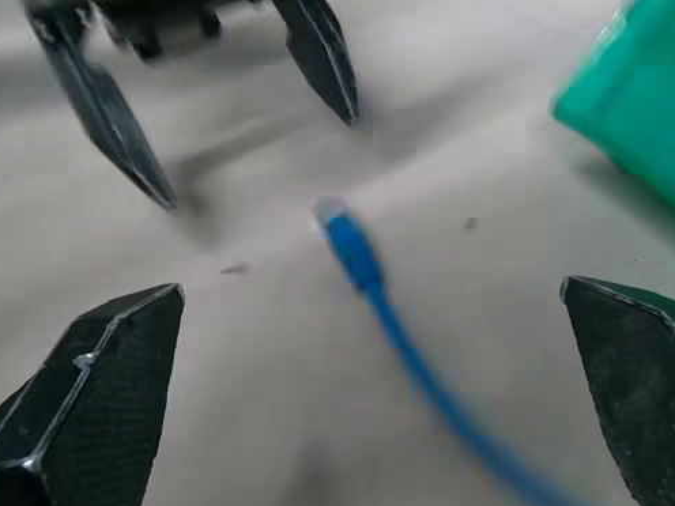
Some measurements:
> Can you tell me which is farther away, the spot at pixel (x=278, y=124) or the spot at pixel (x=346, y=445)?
the spot at pixel (x=278, y=124)
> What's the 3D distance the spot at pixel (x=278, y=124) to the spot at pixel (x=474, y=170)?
8.3 centimetres
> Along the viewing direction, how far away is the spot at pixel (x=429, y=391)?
14.1 centimetres
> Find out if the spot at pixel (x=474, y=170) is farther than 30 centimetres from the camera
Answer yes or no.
no
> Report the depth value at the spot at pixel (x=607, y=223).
17.8 centimetres
